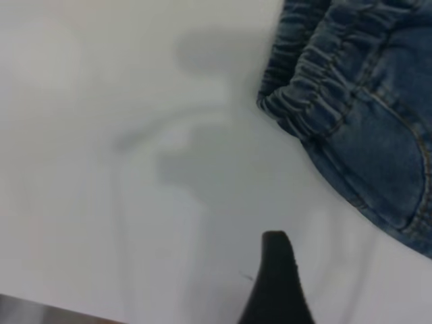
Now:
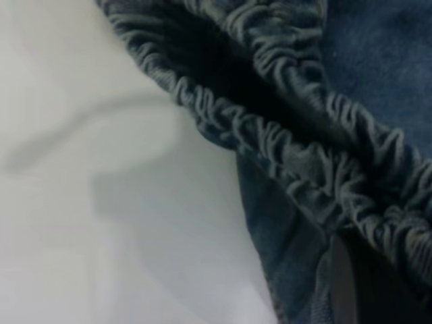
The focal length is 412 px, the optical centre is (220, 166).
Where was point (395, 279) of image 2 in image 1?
on the gripper
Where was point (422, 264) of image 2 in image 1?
on the gripper
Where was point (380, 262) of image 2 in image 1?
on the gripper
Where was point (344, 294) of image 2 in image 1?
on the gripper
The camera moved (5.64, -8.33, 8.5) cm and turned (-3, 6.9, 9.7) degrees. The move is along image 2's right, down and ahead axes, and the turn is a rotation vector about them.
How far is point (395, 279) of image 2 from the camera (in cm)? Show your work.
Same point in image 1: it moves with the camera, so can't triangulate
Depth by eye ≈ 9.9 cm
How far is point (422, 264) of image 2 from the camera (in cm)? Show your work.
Same point in image 1: it moves with the camera, so can't triangulate
Depth by eye ≈ 10.2 cm
